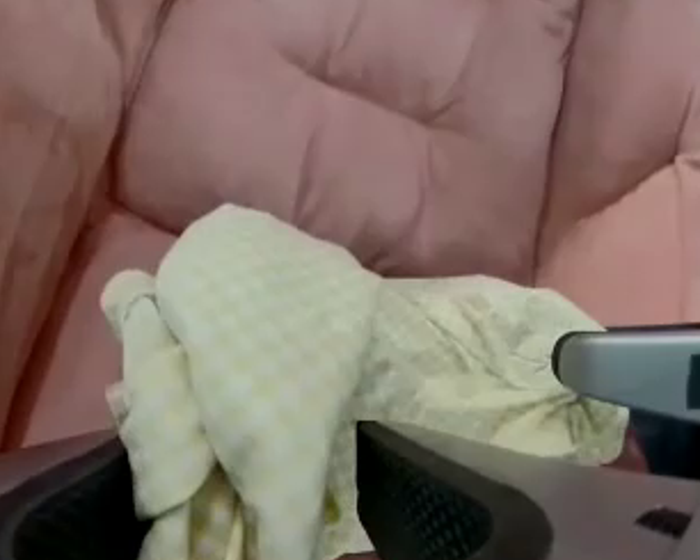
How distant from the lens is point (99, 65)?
13.7cm

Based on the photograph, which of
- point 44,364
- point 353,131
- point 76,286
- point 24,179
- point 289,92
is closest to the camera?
point 24,179

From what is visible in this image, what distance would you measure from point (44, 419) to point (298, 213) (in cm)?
20.9

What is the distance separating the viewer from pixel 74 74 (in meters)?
0.118

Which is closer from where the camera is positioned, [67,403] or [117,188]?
[67,403]

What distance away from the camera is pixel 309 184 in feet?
0.827

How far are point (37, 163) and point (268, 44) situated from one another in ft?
0.554

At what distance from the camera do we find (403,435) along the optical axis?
8.3cm

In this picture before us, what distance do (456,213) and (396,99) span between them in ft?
0.354

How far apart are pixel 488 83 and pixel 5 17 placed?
0.332m

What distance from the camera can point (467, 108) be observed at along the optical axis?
0.283 metres

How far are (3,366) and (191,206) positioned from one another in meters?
0.151

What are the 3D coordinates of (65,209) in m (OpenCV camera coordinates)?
(-0.140, -0.035, 0.132)

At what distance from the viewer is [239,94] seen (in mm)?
203

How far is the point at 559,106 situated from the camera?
1.004 feet

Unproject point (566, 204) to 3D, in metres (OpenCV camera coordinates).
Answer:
(0.209, -0.068, 0.320)

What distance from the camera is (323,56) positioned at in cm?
22.5

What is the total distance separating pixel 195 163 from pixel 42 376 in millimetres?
157

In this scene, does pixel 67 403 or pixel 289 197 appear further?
pixel 289 197

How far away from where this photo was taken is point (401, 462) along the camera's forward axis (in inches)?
2.91

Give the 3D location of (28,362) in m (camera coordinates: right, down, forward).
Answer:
(-0.147, 0.043, 0.116)

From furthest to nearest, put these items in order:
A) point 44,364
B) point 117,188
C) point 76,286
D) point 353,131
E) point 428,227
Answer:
point 428,227 → point 353,131 → point 117,188 → point 76,286 → point 44,364

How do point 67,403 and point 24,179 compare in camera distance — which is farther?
point 67,403
